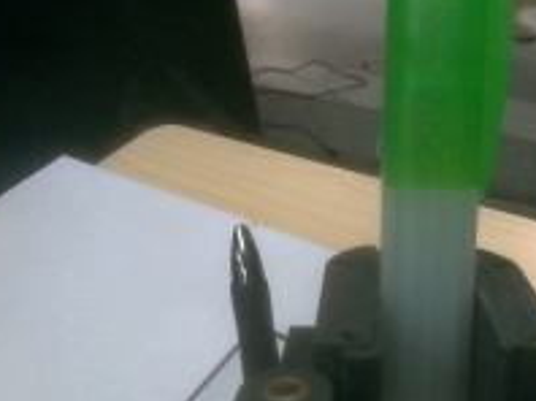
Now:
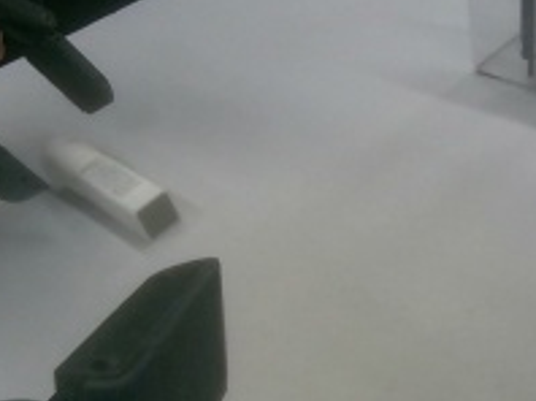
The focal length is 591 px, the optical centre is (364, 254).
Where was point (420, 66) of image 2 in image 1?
out of view
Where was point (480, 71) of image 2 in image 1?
out of view
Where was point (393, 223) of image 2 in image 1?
out of view
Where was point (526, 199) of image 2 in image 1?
out of view
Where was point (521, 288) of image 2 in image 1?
out of view
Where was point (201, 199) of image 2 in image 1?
out of view
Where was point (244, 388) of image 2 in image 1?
out of view
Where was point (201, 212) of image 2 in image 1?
out of view
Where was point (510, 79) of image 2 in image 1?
out of view
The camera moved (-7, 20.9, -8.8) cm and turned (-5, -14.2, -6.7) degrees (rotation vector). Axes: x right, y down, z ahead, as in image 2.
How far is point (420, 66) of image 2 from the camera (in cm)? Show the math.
In image 1: out of view, so can't triangulate
Estimated depth ≈ 34.0 cm
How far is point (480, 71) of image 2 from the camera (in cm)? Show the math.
In image 1: out of view, so can't triangulate
Estimated depth ≈ 32.3 cm
